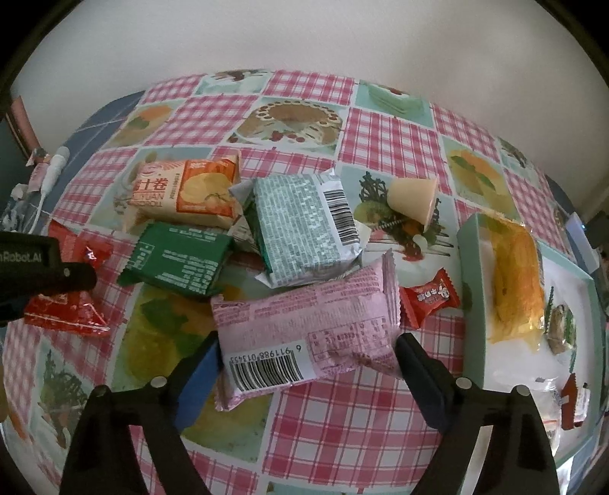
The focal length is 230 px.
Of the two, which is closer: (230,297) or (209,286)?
(209,286)

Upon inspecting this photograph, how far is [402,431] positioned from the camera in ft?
0.360

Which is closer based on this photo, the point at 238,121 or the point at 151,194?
the point at 151,194

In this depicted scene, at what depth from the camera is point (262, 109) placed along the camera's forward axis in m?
0.242

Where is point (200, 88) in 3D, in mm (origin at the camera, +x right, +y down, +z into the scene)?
(-172, -286, 260)

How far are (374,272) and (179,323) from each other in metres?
0.121

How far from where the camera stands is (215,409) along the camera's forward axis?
11.1 cm

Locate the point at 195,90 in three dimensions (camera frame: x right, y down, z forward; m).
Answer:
(-0.182, -0.286, 0.260)

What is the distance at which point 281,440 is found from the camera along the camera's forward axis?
106 mm

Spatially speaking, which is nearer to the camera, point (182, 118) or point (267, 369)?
point (267, 369)

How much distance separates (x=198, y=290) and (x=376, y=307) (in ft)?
0.294

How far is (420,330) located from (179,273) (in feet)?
0.503

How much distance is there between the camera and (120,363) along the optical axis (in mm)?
114

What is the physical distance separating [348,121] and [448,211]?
0.511 ft

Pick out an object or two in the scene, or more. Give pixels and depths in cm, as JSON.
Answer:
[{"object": "pink foil barcode packet", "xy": [305, 328], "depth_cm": 9.5}, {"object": "worktop", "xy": [316, 430], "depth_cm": 11.0}]

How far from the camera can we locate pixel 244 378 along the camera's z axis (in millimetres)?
93

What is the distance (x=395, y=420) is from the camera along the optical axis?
113 mm

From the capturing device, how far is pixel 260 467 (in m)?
0.097
